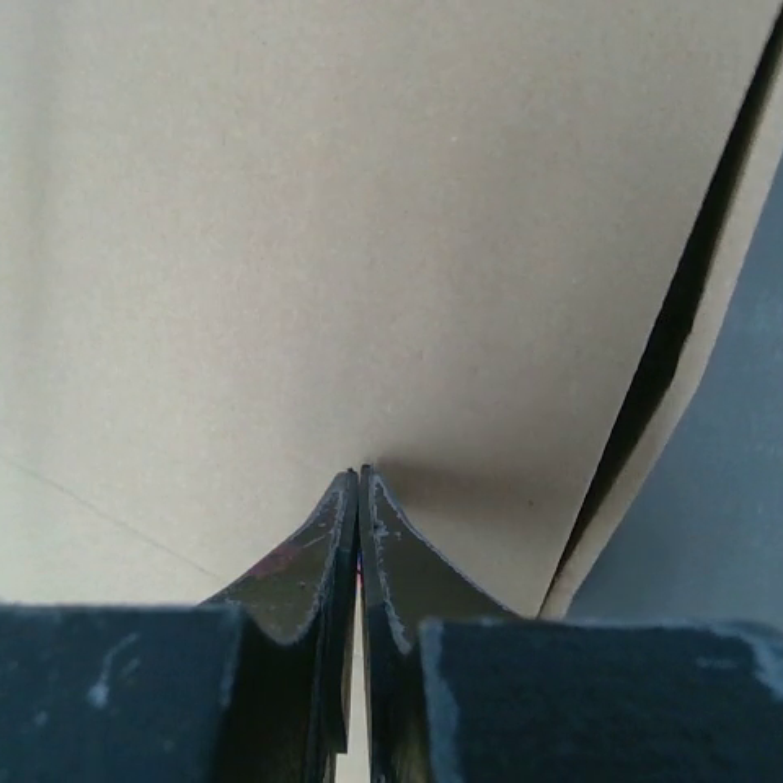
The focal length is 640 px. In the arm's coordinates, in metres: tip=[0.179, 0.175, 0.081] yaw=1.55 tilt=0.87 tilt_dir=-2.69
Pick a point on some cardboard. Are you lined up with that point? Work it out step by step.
Cardboard: pixel (211, 256)
Where the gripper would land if lowered vertically: (405, 463)
Gap right in the image ≈ -0.066 m
Gap up in the image ≈ 0.057 m
Image right, in the arm's axes = (cos(yaw), sin(yaw)) = (cos(1.55), sin(1.55)) = (0.021, 1.000)
Image up, in the arm's axes = (-sin(yaw), cos(yaw)) = (-1.000, 0.021)
Move = gap right * image right + gap up * image up = -0.066 * (0.021, 1.000) + 0.057 * (-1.000, 0.021) = (-0.058, -0.065) m
Target = tip + move = (0.179, 0.175) + (-0.058, -0.065) = (0.121, 0.110) m
Distance to move = sqrt((-0.058)^2 + (-0.065)^2) = 0.087 m
Lined up (within 0.02 m)? 0.087 >= 0.02, so no
